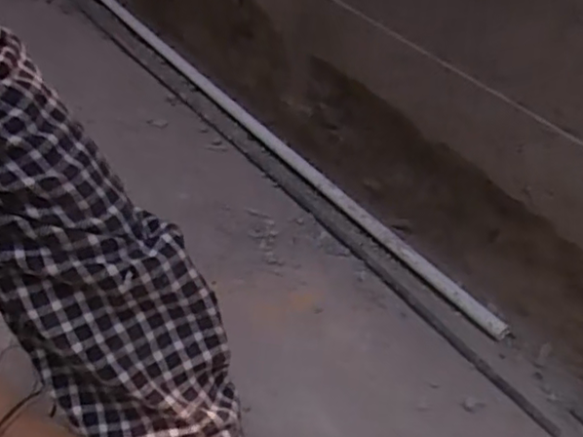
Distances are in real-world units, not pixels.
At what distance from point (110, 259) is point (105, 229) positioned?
0.044 feet

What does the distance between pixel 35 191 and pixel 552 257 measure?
441 millimetres

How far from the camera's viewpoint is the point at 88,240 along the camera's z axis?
279 mm

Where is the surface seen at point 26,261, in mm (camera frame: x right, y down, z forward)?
(-112, 18, 274)

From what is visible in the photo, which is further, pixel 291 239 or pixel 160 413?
pixel 291 239

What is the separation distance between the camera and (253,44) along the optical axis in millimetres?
775

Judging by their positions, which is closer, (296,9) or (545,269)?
(545,269)

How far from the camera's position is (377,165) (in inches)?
27.55

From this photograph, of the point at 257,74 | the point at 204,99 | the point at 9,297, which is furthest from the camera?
the point at 204,99

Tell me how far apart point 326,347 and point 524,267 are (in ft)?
0.64

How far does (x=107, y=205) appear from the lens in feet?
0.94

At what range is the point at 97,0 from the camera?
1091 millimetres

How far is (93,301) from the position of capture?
11.35 inches

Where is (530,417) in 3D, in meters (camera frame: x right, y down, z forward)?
(0.209, 0.174, 0.578)

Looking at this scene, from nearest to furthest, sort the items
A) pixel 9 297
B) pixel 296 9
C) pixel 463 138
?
pixel 9 297 → pixel 463 138 → pixel 296 9

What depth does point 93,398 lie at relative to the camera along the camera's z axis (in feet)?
1.01

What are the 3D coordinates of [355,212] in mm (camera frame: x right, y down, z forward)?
(69, -7, 720)

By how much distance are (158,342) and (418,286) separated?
41.7 centimetres

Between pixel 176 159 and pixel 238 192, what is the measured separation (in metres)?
0.11

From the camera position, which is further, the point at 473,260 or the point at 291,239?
the point at 291,239

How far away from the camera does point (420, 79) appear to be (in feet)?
1.81

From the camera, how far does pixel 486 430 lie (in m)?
0.57

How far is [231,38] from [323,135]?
7.13 inches
